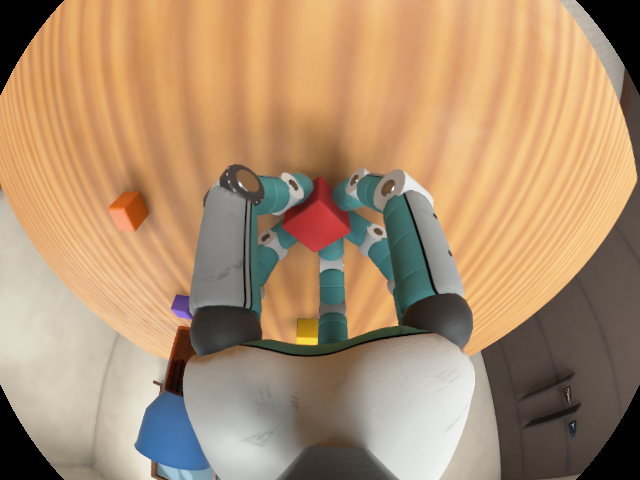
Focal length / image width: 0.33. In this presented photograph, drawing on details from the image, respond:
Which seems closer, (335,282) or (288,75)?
(288,75)

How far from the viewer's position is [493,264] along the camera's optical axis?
208mm

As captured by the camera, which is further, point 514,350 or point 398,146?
point 514,350

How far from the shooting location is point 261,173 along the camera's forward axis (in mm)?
132

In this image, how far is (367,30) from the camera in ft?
0.228

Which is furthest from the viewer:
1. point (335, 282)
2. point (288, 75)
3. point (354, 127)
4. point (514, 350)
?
point (514, 350)

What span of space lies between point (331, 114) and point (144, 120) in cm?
12.9

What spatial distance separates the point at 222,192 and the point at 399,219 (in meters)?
0.056

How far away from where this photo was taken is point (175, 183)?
0.132 metres

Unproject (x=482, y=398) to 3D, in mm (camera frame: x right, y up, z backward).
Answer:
(2166, -2113, -1644)

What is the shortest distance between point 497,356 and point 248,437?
3.366 meters

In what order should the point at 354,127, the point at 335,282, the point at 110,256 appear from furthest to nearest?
the point at 110,256 → the point at 335,282 → the point at 354,127

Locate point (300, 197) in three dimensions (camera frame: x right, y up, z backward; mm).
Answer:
(-9, 21, -101)

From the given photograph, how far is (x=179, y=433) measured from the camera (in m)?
0.181

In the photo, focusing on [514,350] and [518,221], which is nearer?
[518,221]

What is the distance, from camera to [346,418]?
26 mm

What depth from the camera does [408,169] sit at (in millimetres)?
129

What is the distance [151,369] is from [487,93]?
10.217 ft

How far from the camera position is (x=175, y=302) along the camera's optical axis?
0.778 feet

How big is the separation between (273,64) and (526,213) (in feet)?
0.868

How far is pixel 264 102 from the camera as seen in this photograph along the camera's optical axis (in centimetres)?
9.9

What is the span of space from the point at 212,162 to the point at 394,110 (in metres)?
0.120

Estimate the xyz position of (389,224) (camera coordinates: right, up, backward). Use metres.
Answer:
(0.022, 0.005, -0.066)
